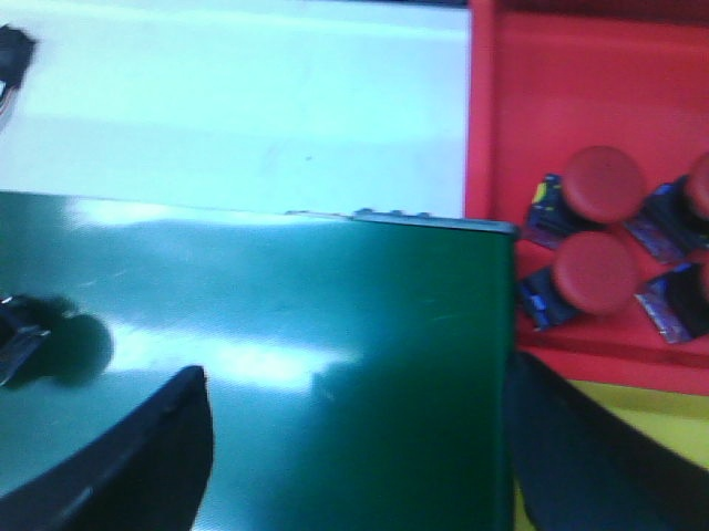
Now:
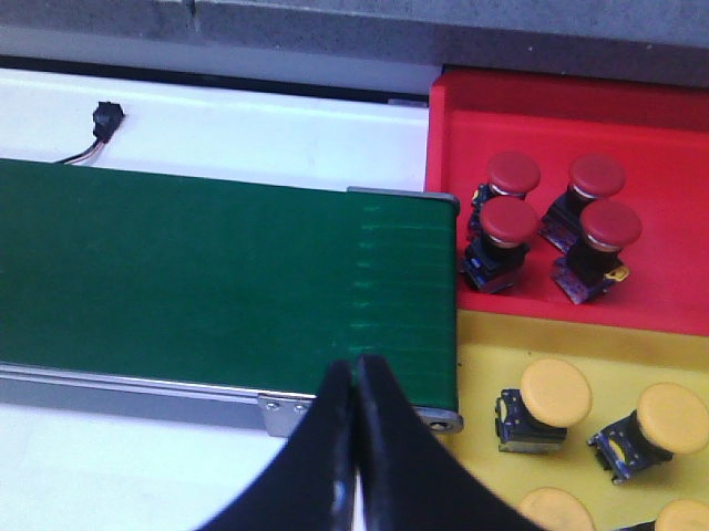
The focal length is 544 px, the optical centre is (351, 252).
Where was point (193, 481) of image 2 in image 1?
out of view
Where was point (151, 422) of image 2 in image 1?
hidden
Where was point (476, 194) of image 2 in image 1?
[542, 191]
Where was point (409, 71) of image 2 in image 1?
out of view
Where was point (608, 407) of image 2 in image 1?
hidden
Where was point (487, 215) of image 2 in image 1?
[566, 268]
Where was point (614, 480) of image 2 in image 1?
out of view
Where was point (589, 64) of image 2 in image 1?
out of view
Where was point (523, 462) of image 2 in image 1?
out of view
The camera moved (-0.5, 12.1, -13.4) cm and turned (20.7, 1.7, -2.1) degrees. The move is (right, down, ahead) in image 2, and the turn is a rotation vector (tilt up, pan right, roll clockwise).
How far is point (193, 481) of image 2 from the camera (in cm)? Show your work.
Match in image 1: out of view, so can't triangulate
Depth: about 33.9 cm
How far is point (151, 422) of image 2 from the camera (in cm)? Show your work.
Match in image 1: hidden, so can't triangulate
Depth: about 35.9 cm
